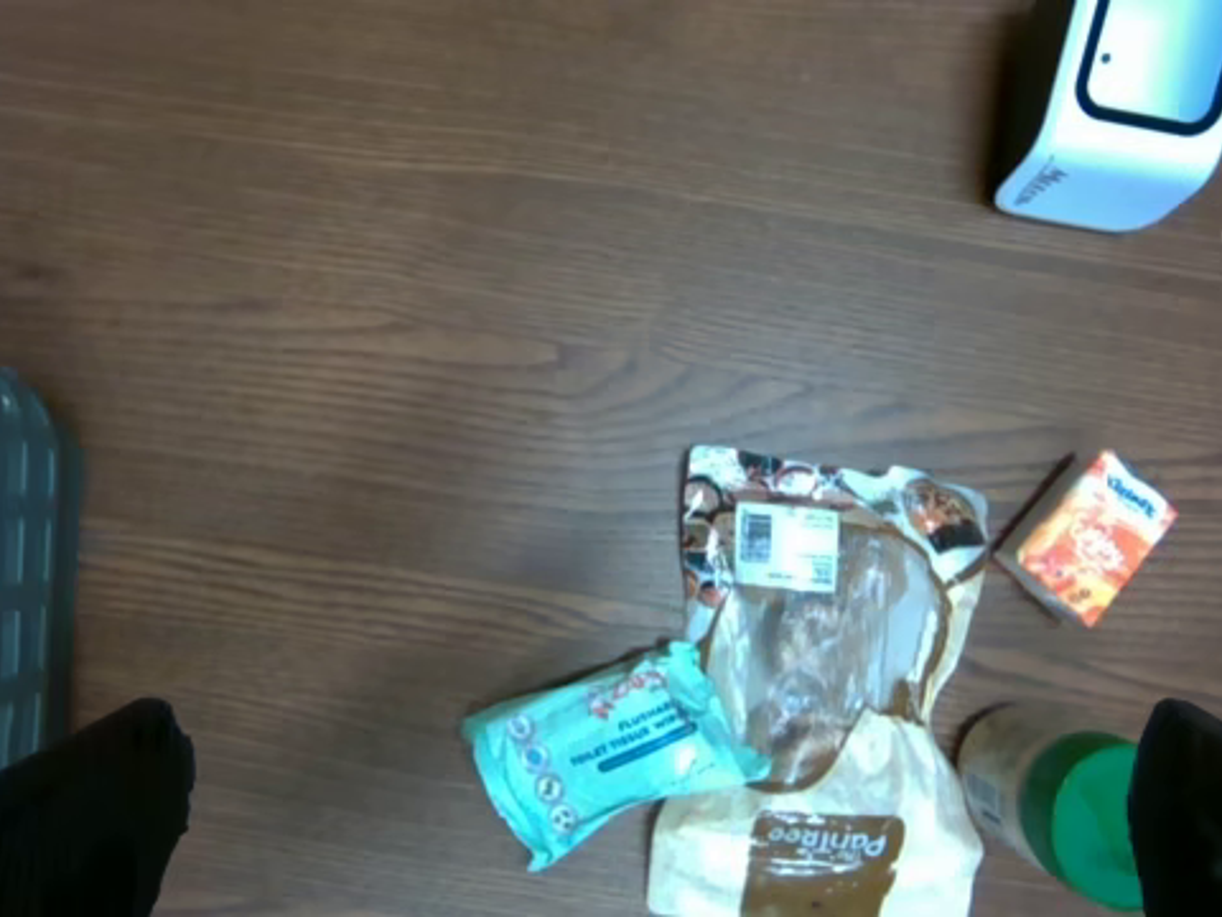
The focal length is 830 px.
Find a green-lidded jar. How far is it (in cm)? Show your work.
Location: (1047, 767)
Endpoints: (1031, 861), (1103, 732)
Size in the image = √((1103 - 1031)² + (861 - 732)²) = 148 px
True size ≈ 6.3 cm
Distance from the camera = focal length · true size / size in the image = 830 · 6.3 / 148 = 35.3 cm
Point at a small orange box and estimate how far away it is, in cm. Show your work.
Location: (1080, 543)
Endpoints: (1036, 598), (1138, 480)
Size in the image = √((1138 - 1036)² + (598 - 480)²) = 156 px
True size ≈ 7.7 cm
Distance from the camera = focal length · true size / size in the image = 830 · 7.7 / 156 = 41.0 cm
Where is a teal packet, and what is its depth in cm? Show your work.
Location: (612, 742)
Endpoints: (492, 798), (718, 704)
Size in the image = √((718 - 492)² + (798 - 704)²) = 245 px
True size ≈ 11.3 cm
Distance from the camera = focal length · true size / size in the image = 830 · 11.3 / 245 = 38.3 cm
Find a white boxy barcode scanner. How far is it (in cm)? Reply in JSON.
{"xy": [1121, 126], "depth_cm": 38.8}
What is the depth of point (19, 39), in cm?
42.2
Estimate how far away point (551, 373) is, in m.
0.423
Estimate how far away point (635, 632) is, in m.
0.412
